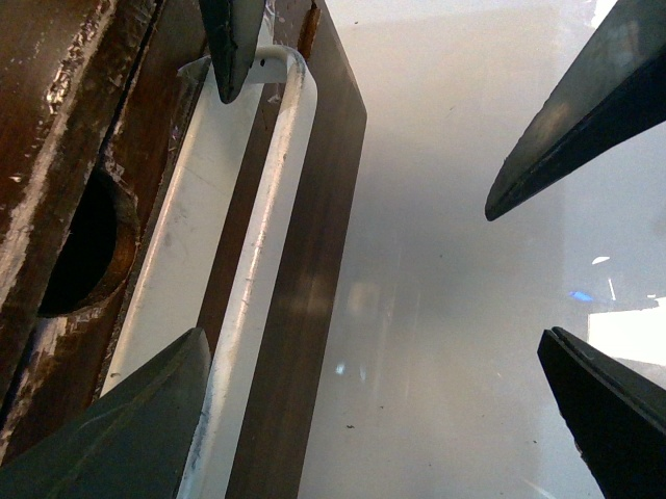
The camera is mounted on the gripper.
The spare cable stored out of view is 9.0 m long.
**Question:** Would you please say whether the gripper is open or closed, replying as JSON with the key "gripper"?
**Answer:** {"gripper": "open"}

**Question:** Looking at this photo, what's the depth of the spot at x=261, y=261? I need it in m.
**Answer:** 0.119 m

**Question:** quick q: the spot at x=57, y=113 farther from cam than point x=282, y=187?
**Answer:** no

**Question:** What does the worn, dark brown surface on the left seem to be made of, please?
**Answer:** Wood

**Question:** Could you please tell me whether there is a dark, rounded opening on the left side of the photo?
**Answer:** Yes, there is.

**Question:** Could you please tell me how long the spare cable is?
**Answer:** 9.0 m

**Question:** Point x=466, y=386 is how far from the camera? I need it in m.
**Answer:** 0.248 m

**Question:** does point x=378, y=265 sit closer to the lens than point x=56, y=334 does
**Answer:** no

